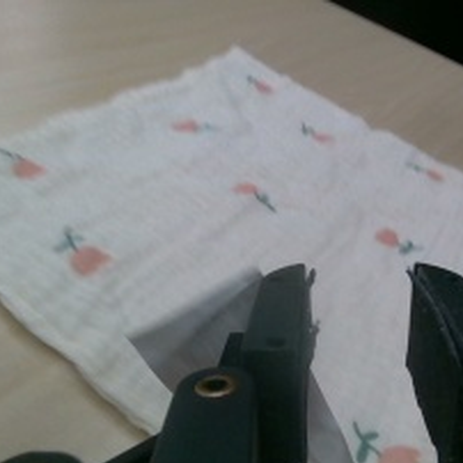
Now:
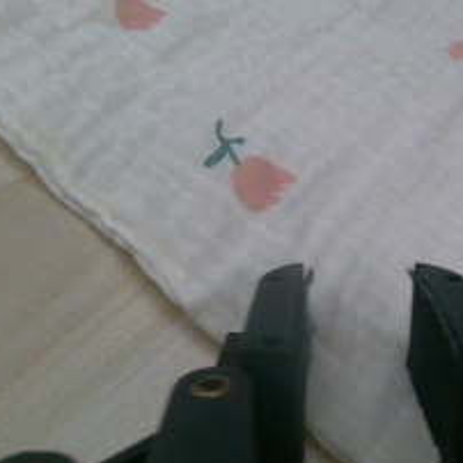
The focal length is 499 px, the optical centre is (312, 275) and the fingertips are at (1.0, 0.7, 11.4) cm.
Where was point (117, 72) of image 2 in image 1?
[7, 201]
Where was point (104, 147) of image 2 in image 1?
out of view
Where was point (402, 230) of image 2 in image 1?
[178, 286]
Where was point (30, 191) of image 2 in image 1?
out of view
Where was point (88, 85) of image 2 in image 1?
out of view
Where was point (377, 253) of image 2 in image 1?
[159, 298]
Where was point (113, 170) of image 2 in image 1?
out of view
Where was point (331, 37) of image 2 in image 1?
[155, 182]
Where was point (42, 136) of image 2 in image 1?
out of view
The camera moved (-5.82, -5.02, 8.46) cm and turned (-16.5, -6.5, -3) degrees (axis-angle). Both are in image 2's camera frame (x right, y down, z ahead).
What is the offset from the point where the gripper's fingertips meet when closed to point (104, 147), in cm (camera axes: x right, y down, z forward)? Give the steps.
In image 1: out of view, so can't triangulate
Estimated depth ≈ 13.2 cm
Right of the camera = (x - centre x) · depth / focal length = (104 - 312) · 13.2 / 499 = -5.5 cm
Down from the camera = (y - centre y) · depth / focal length = (147 - 275) · 13.2 / 499 = -3.4 cm
From the fingertips = (right, down, depth) - fingertips = (-5.5, -3.4, 13.2) - (1.0, 0.7, 11.4) = (-6.5, -4.1, 1.8) cm
Would the fingertips close on that exact spot? no
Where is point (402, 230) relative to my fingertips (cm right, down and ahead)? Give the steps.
In image 1: (178, 286)
Lens distortion: small
Corrected for the turn = (178, 286) rotated by (16.5, 6.5, 3) degrees = (237, 135)
Parallax in x = 237 - 402 = -165 px
Pixels from centre = 237 - 312 = -75 px
Depth = (focal length · move right - pixels from centre · move ahead) / parallax = (499 · (-5.82) - (-75) · 8.46) / (-165) = (-2904.18 - (-634.5)) / (-165) = -2269.68 / (-165) = 13.8 cm
Right of the camera = (x - centre x) · depth / focal length = (402 - 312) · 13.8 / 499 = 2.5 cm
Down from the camera = (y - centre y) · depth / focal length = (230 - 275) · 13.8 / 499 = -1.2 cm
From the fingertips = (right, down, depth) - fingertips = (2.5, -1.2, 13.8) - (1.0, 0.7, 11.4) = (1.5, -1.9, 2.4) cm
Would the fingertips close on that exact spot? no
